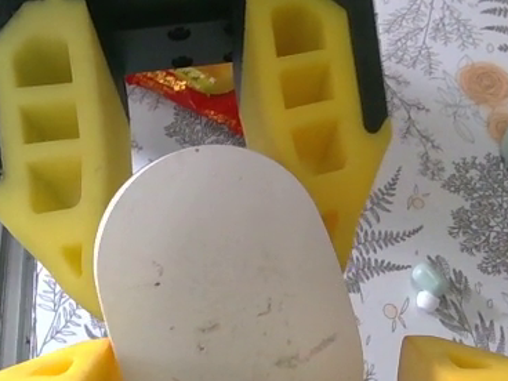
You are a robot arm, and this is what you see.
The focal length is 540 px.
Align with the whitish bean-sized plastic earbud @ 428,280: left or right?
right
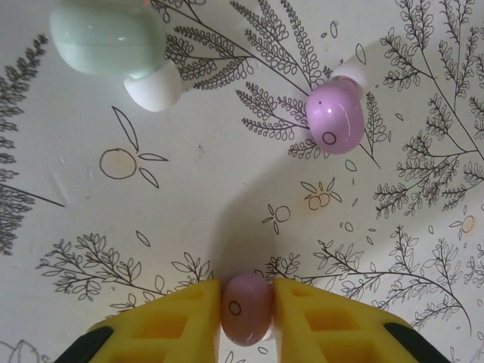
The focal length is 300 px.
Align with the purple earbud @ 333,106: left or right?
right
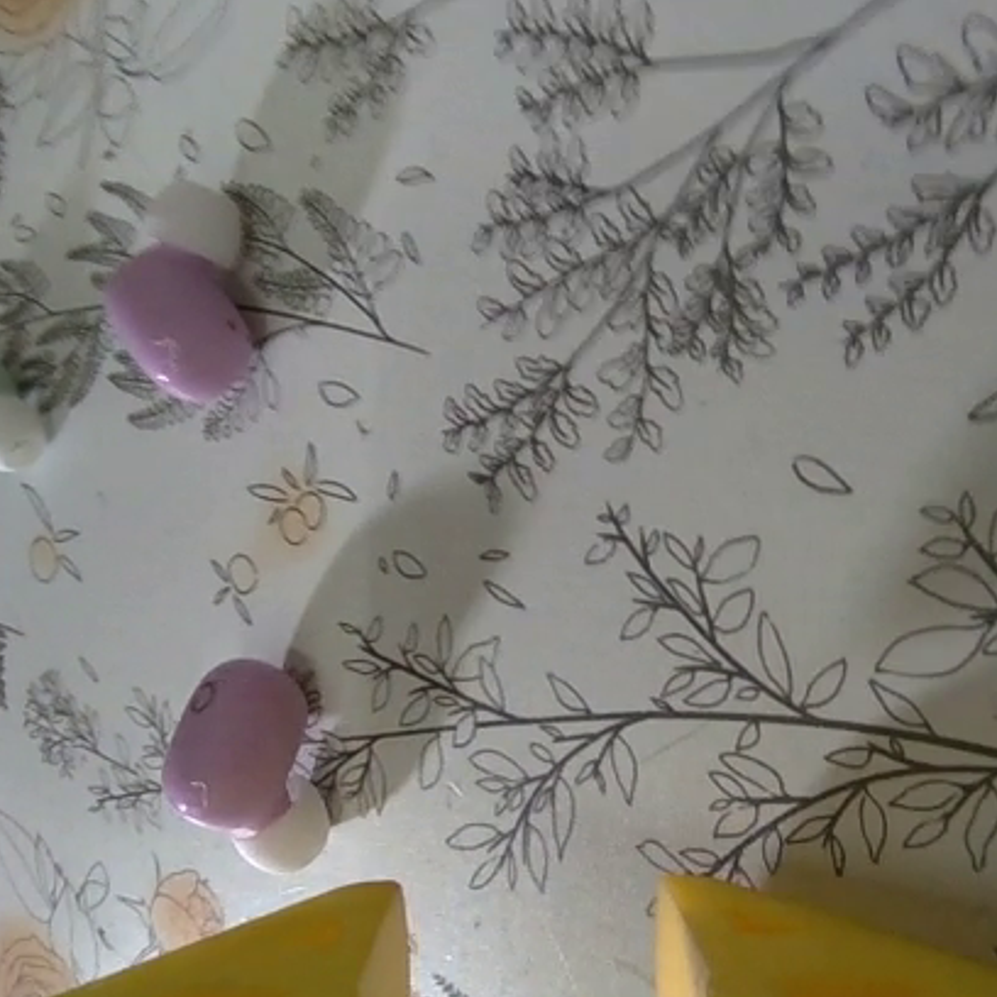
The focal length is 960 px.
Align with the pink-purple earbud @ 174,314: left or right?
left
